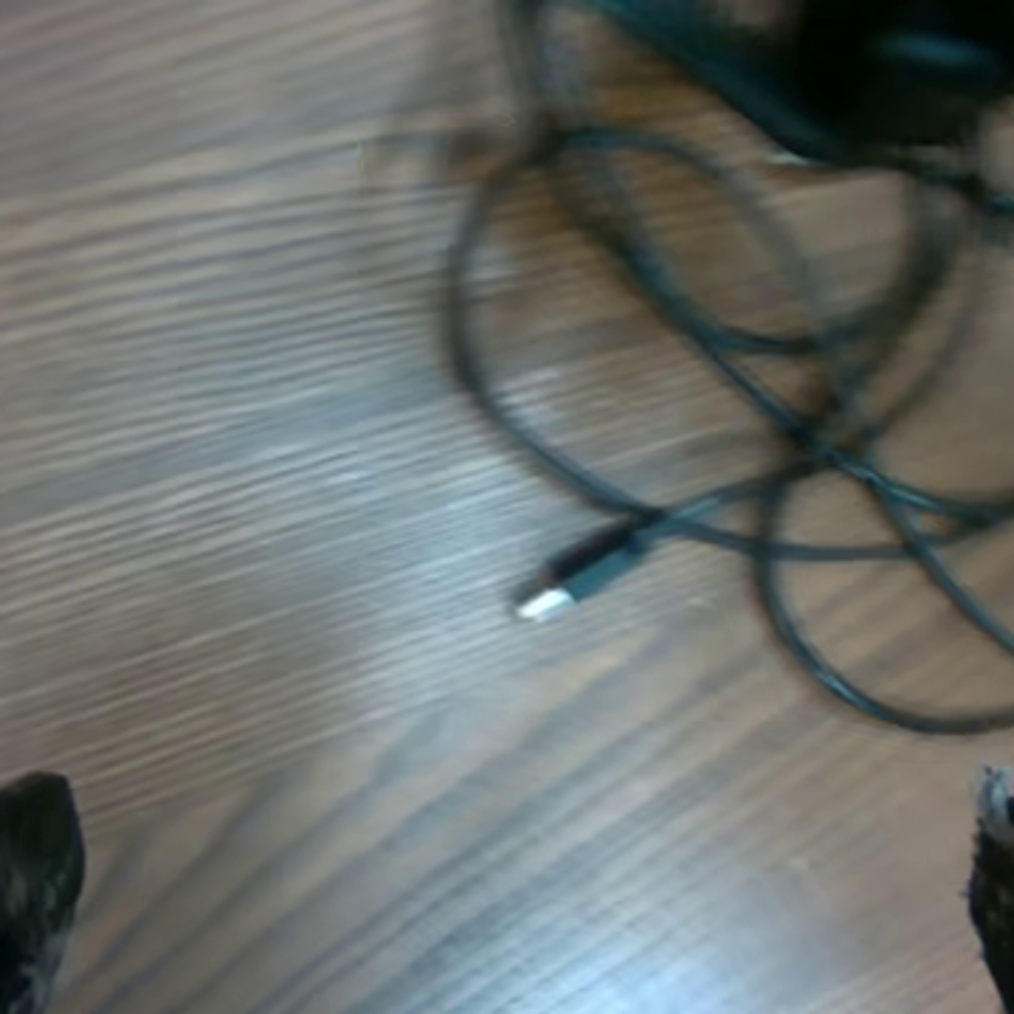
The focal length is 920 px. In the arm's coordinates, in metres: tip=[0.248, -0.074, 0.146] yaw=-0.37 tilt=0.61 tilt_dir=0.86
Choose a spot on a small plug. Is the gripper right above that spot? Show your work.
Small plug: pixel (604, 559)
Spot straight below the gripper: (402, 693)
Offset right in the picture ≈ 0.056 m
Offset up in the picture ≈ 0.037 m
Picture right, in the arm's axes = (cos(yaw), sin(yaw)) = (cos(-0.37), sin(-0.37)) = (0.932, -0.362)
Picture up, in the arm's axes = (-sin(yaw), cos(yaw)) = (0.362, 0.932)
Move = offset right · picture right + offset up · picture up = 0.056 · (0.932, -0.362) + 0.037 · (0.362, 0.932) = (0.066, 0.014) m
New position = tip + move = (0.248, -0.074) + (0.066, 0.014) = (0.314, -0.060) m
Distance to move = √(0.066² + 0.014²) = 0.067 m
Lined up (within 0.02 m)? 0.067 ≥ 0.02, so no
